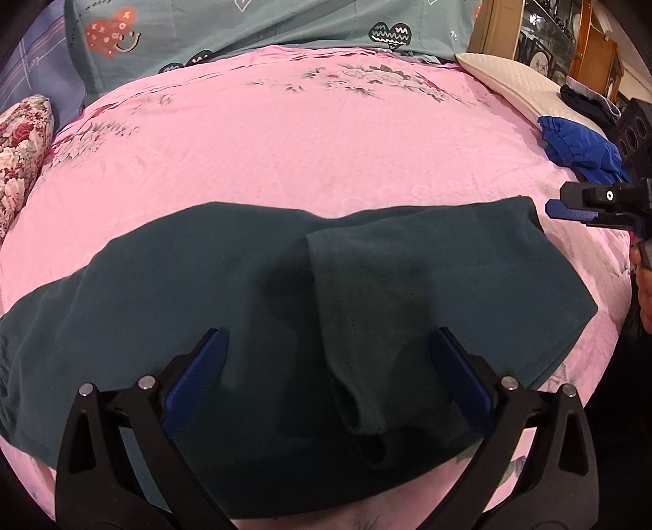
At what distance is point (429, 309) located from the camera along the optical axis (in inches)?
4.53

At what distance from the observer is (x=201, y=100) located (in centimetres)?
30.3

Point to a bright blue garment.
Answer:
(578,150)

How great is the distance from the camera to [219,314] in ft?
0.370

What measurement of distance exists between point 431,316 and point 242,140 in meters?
0.238

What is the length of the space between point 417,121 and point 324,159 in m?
0.171

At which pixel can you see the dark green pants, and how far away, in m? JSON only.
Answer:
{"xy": [285, 326], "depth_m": 0.113}

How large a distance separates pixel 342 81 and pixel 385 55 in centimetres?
30.1

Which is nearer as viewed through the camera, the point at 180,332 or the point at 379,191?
the point at 180,332

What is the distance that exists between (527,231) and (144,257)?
0.264 m

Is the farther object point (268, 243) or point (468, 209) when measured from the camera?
point (468, 209)

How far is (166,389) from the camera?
0.198 feet

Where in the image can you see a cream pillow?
[513, 85]

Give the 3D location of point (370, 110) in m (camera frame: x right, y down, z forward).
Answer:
(0.060, -0.197, 0.287)

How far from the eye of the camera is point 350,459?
0.081 metres

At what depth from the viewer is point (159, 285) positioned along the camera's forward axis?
11.3 centimetres

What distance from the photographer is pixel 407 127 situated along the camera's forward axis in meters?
0.268

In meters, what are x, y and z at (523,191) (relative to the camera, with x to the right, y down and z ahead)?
(0.234, -0.080, 0.220)

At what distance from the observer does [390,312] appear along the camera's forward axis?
4.53 inches

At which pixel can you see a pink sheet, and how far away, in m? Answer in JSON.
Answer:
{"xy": [326, 142], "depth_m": 0.232}

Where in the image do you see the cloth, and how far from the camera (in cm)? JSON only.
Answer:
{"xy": [321, 306], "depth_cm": 11.6}

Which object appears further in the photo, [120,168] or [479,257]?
[120,168]
